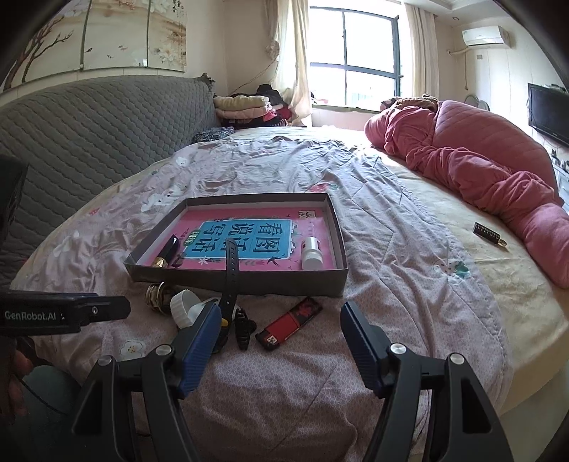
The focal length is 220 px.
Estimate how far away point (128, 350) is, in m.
0.182
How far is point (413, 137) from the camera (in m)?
0.713
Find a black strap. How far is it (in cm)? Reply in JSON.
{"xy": [231, 270], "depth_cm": 22.4}
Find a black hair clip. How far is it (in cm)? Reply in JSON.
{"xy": [244, 329], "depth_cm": 20.8}
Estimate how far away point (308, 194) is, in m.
0.417
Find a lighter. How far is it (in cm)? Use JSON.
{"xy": [289, 323], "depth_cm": 22.2}
